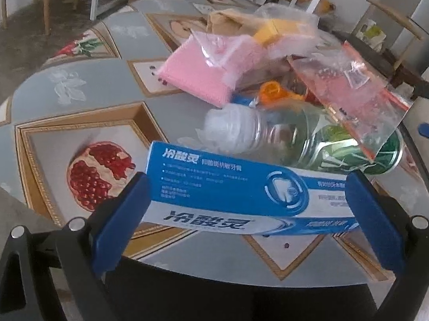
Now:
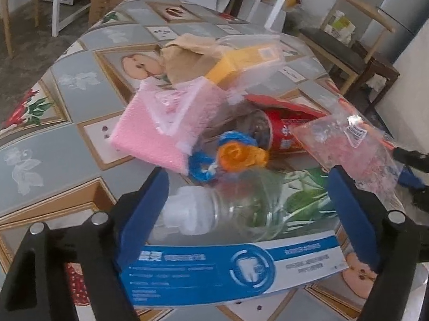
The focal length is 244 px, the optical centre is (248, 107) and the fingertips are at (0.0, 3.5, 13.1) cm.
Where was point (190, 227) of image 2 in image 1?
[231, 138]
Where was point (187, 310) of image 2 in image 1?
[213, 234]
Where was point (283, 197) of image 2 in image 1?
[320, 125]
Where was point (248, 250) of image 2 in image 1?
[283, 172]
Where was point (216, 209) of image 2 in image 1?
[258, 127]
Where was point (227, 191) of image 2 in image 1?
[269, 114]
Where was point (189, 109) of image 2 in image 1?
[236, 51]
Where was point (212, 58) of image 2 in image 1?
[254, 28]
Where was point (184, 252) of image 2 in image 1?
[221, 160]
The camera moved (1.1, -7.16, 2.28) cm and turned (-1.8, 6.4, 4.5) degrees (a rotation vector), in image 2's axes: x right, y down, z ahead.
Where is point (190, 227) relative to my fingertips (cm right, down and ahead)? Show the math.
Same point in image 1: (231, 138)
Lens distortion: too large to triangulate
Depth ≈ 16.5 cm
Right of the camera ≈ -4.5 cm
Down from the camera ≈ 9.2 cm
Offset = (right, down, depth) − fingertips = (-4.5, 9.2, 16.5) − (0.0, 3.5, 13.1) = (-4.5, 5.7, 3.4) cm
Is that point where the fingertips would close? no
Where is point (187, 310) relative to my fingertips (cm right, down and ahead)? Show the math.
Same point in image 1: (213, 234)
Lens distortion: too large to triangulate
Depth ≈ 14.0 cm
Right of the camera ≈ -5.0 cm
Down from the camera ≈ 16.5 cm
Offset = (right, down, depth) − fingertips = (-5.0, 16.5, 14.0) − (0.0, 3.5, 13.1) = (-5.0, 13.0, 0.9) cm
Is that point where the fingertips would close? no
